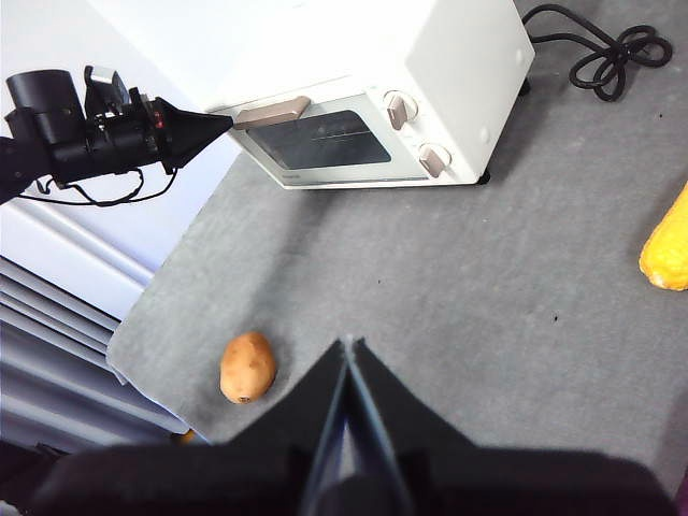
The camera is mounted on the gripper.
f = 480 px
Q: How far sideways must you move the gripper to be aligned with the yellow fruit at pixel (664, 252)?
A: Right by 23.6 cm
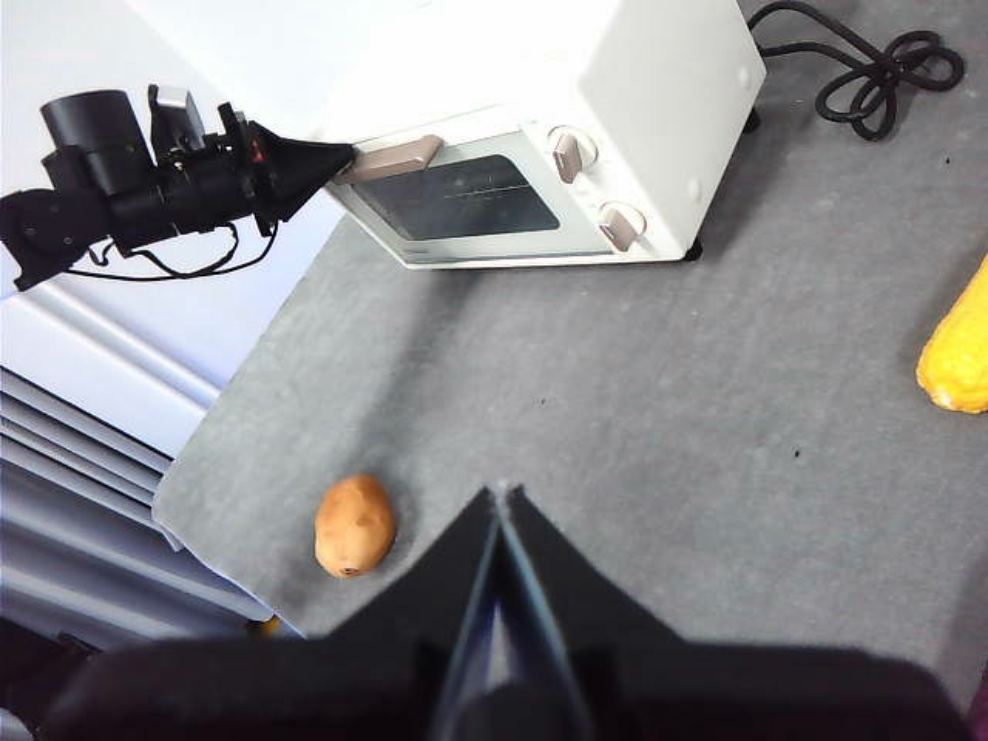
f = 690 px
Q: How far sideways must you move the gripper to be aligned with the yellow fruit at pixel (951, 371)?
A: Right by 23.3 cm
